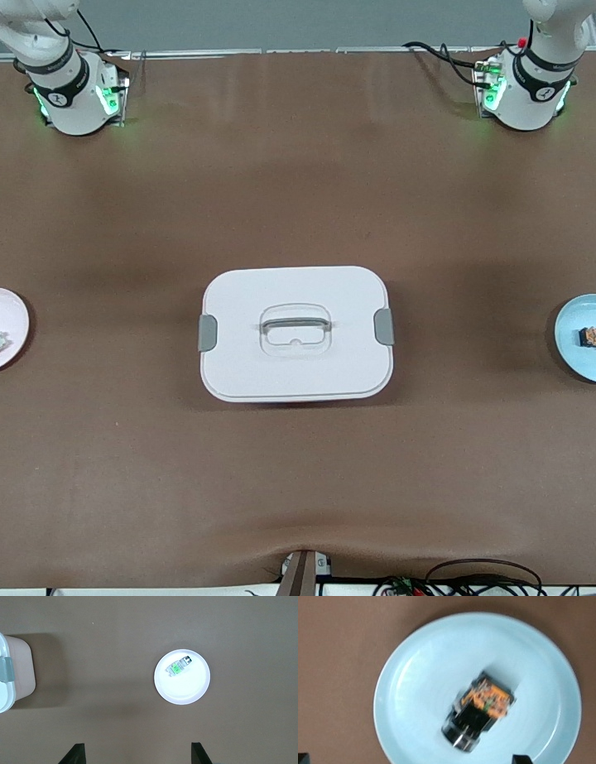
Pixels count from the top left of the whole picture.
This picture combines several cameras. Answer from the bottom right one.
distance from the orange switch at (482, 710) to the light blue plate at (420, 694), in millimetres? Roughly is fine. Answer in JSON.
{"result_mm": 62}
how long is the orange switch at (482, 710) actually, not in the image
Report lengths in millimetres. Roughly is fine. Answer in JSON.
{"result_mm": 65}
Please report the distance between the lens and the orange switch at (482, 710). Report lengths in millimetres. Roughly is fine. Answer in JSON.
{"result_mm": 286}
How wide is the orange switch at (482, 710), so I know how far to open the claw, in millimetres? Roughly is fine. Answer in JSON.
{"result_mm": 36}
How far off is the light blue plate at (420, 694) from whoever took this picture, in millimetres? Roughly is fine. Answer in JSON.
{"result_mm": 317}
